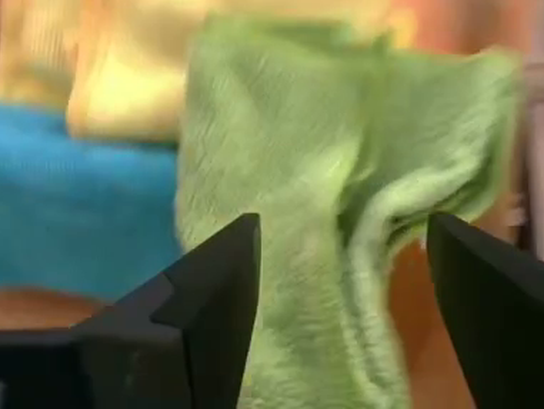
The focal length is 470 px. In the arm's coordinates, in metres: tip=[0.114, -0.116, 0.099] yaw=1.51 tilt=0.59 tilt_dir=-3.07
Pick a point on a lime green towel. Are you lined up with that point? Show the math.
Lime green towel: pixel (326, 152)
Where the gripper would land: (350, 239)
Error right in the image ≈ -0.007 m
Error up in the image ≈ 0.028 m
Image right, in the arm's axes = (cos(yaw), sin(yaw)) = (cos(1.51), sin(1.51)) = (0.061, 0.998)
Image up, in the arm's axes = (-sin(yaw), cos(yaw)) = (-0.998, 0.061)
Move = error right × image right + error up × image up = -0.007 × (0.061, 0.998) + 0.028 × (-0.998, 0.061) = (-0.028, -0.005) m
Target = tip + move = (0.114, -0.116) + (-0.028, -0.005) = (0.086, -0.121) m
Distance to move = √((-0.028)² + (-0.005)²) = 0.028 m
Lined up (within 0.02 m)? 0.028 ≥ 0.02, so no
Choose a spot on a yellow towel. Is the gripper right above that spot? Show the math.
Yellow towel: pixel (126, 23)
Where the gripper would land: (350, 239)
Error right in the image ≈ -0.088 m
Error up in the image ≈ 0.088 m
Image right, in the arm's axes = (cos(yaw), sin(yaw)) = (cos(1.51), sin(1.51)) = (0.061, 0.998)
Image up, in the arm's axes = (-sin(yaw), cos(yaw)) = (-0.998, 0.061)
Move = error right × image right + error up × image up = -0.088 × (0.061, 0.998) + 0.088 × (-0.998, 0.061) = (-0.093, -0.082) m
Target = tip + move = (0.114, -0.116) + (-0.093, -0.082) = (0.021, -0.198) m
Distance to move = √((-0.093)² + (-0.082)²) = 0.124 m
Lined up (within 0.02 m)? 0.124 ≥ 0.02, so no
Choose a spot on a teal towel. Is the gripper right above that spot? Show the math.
Teal towel: pixel (12, 195)
Where the gripper would land: (350, 239)
Error right in the image ≈ -0.134 m
Error up in the image ≈ 0.019 m
Image right, in the arm's axes = (cos(yaw), sin(yaw)) = (cos(1.51), sin(1.51)) = (0.061, 0.998)
Image up, in the arm's axes = (-sin(yaw), cos(yaw)) = (-0.998, 0.061)
Move = error right × image right + error up × image up = -0.134 × (0.061, 0.998) + 0.019 × (-0.998, 0.061) = (-0.027, -0.133) m
Target = tip + move = (0.114, -0.116) + (-0.027, -0.133) = (0.087, -0.249) m
Distance to move = √((-0.027)² + (-0.133)²) = 0.136 m
Lined up (within 0.02 m)? 0.136 ≥ 0.02, so no
